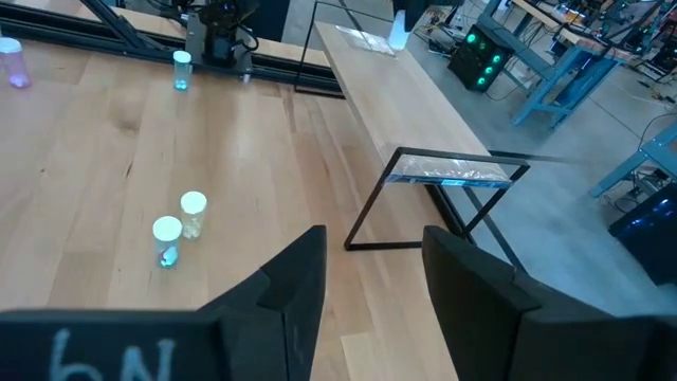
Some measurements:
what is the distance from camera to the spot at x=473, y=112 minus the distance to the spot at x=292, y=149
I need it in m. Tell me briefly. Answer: By about 2.53 meters.
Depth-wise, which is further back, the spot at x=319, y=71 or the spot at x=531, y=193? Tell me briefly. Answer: The spot at x=531, y=193 sits farther back.
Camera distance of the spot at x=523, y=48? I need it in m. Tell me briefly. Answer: 3.12 meters.
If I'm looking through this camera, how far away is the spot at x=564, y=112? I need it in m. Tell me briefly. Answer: The spot at x=564, y=112 sits about 3.42 meters away.
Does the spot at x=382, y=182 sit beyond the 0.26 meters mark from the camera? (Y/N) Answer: Y
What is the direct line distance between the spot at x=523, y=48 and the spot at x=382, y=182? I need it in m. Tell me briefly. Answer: 3.44 meters or so.
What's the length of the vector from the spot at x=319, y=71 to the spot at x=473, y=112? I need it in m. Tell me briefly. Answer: Best guess: 2.69 meters.
